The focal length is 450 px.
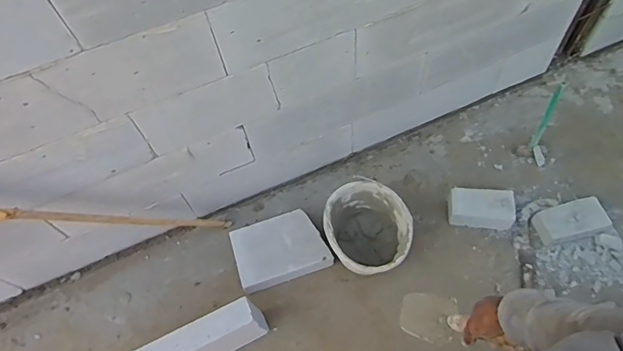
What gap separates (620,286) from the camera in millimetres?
1413

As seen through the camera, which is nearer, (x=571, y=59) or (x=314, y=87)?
(x=314, y=87)

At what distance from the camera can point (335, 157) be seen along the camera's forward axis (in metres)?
1.681

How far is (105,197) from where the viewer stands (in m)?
1.323

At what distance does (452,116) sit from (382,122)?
0.355m

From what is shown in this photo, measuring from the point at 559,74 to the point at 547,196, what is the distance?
592 mm

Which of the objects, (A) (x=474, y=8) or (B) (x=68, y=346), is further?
(B) (x=68, y=346)

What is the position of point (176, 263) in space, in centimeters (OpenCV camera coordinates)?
(-47.6, 31.1, 159.7)

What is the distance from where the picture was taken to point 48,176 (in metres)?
1.163

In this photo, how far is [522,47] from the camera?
1.583 metres

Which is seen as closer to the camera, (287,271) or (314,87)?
(314,87)

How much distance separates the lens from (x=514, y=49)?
5.175ft

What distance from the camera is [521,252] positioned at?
149.8 cm

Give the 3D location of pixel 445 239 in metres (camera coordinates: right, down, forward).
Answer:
(0.456, 0.216, 1.547)

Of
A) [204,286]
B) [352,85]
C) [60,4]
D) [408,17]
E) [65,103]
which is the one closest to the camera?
[60,4]

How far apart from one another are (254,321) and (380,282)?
445mm

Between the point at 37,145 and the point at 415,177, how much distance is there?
1196 mm

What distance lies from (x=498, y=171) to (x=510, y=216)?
0.223 meters

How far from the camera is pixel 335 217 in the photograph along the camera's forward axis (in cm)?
153.9

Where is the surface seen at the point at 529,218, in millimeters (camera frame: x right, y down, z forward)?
(743, 146, 1549)

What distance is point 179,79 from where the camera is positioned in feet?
3.529

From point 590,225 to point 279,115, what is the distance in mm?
1044

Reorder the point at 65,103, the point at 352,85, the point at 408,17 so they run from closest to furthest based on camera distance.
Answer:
the point at 65,103 < the point at 408,17 < the point at 352,85
